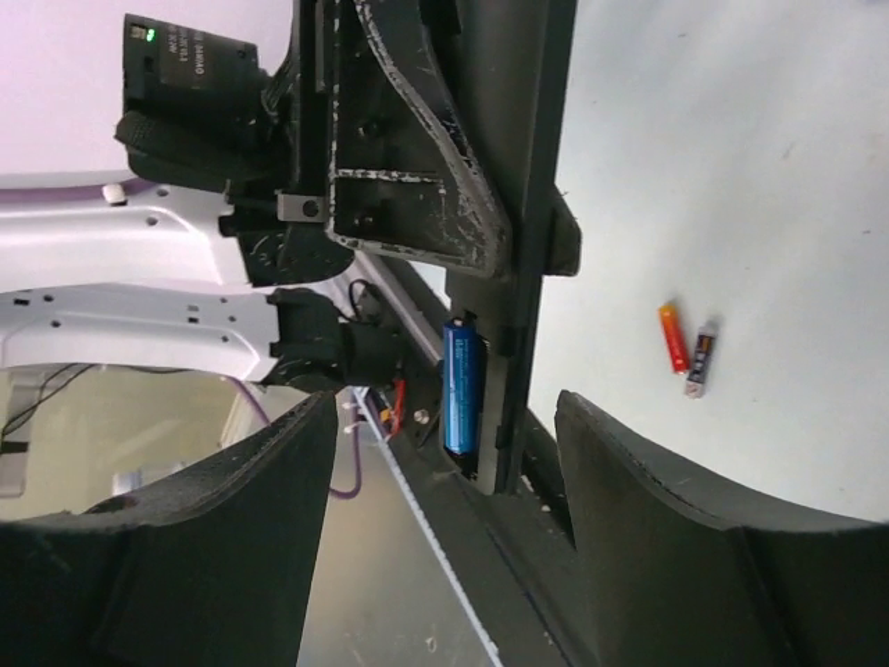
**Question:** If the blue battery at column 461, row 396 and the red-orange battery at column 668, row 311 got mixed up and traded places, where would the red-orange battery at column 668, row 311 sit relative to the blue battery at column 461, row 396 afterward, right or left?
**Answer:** left

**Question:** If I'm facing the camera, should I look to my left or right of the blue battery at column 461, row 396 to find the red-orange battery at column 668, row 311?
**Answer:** left

